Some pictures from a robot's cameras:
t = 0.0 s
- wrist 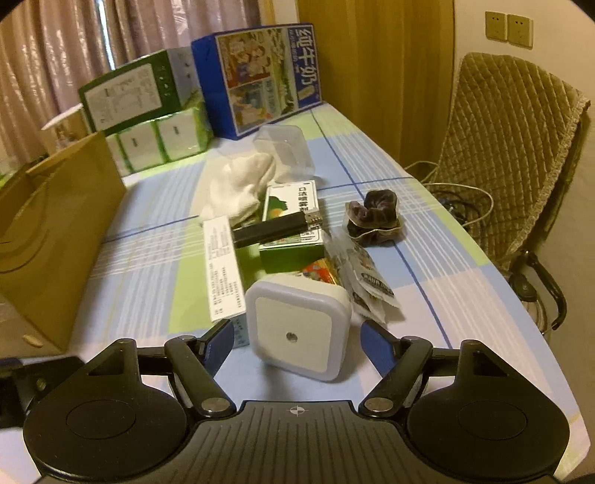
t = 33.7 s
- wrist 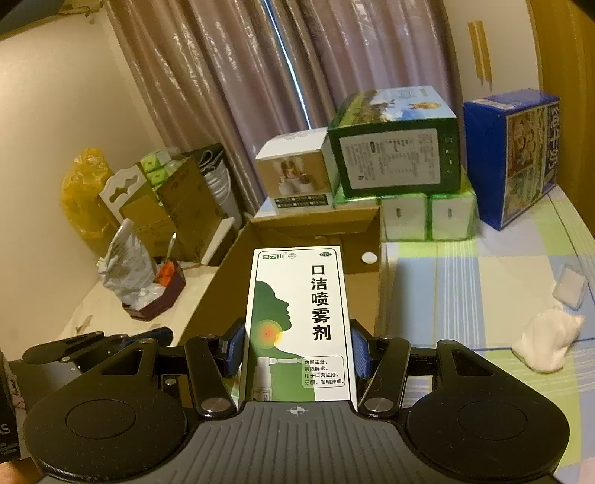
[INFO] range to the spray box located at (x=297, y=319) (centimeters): 13.1
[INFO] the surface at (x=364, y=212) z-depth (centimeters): 37.9
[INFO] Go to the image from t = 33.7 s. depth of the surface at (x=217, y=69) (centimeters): 124.8
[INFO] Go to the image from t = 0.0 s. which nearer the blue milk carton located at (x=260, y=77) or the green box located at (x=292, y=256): green box
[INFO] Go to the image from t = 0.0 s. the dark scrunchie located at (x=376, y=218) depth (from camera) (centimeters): 25.1
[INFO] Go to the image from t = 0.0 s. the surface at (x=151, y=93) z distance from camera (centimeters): 39.7
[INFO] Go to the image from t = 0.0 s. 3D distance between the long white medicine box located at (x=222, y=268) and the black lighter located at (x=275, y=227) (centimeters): 6.2
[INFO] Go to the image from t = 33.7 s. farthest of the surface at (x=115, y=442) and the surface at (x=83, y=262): surface at (x=83, y=262)
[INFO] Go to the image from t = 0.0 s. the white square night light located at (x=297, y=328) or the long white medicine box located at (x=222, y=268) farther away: long white medicine box
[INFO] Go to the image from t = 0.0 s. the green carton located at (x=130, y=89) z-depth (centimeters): 37.8
